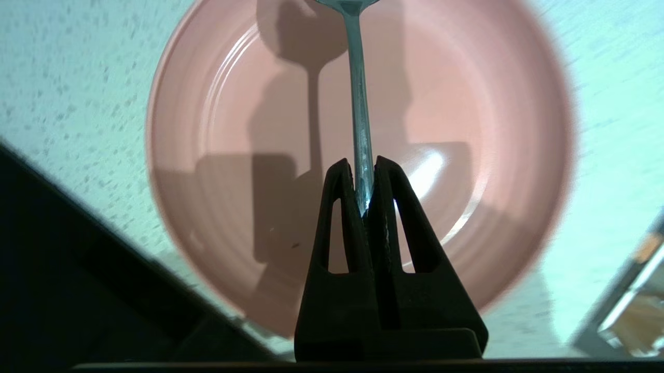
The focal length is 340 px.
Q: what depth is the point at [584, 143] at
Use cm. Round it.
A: Approximately 18 centimeters
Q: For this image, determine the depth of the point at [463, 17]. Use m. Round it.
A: Approximately 0.17 meters
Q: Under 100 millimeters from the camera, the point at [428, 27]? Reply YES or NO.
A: NO
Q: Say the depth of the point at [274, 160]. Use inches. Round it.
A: Approximately 7 inches
